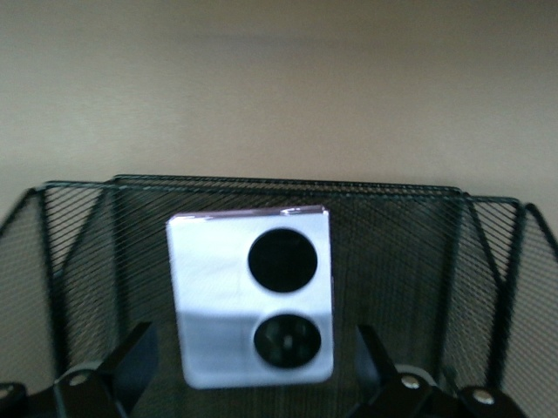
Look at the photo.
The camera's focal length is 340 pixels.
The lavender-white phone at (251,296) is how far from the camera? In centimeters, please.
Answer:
15.7 cm
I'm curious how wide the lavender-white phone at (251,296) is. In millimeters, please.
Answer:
73 mm
